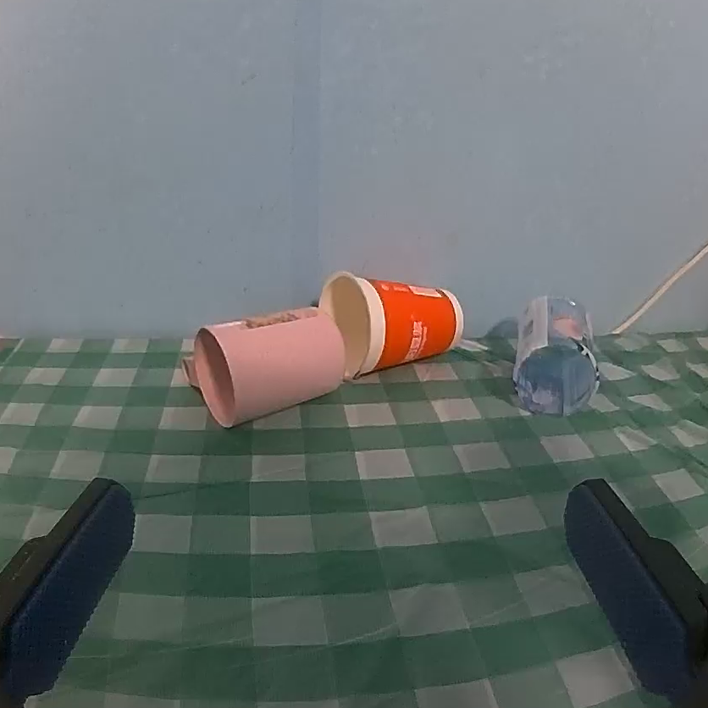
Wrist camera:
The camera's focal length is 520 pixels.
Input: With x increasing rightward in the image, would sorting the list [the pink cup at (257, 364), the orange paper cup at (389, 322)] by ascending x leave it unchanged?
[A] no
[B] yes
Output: B
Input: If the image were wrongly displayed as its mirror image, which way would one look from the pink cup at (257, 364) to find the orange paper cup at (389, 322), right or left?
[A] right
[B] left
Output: B
